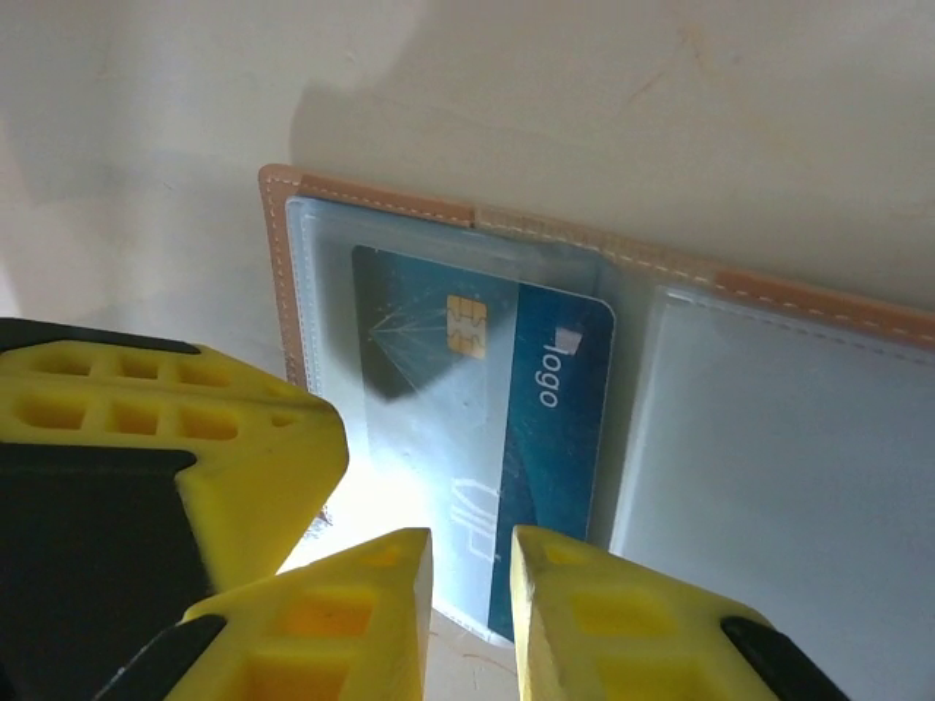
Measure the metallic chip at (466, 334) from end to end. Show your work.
True size ≈ 1.1 cm
Opposite edges: (466, 298), (466, 355)
Size in pixels = 355 - 298 = 57 px
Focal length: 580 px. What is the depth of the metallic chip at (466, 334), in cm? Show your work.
Depth = focal length × true size / size in pixels = 580 × 1.1 / 57 = 11.2 cm
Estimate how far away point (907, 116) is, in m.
0.066
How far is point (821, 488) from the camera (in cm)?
8.3
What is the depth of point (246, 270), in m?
0.158
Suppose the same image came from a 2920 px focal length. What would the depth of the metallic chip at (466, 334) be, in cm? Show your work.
Depth = focal length × true size / size in pixels = 2920 × 1.1 / 57 = 56.4 cm
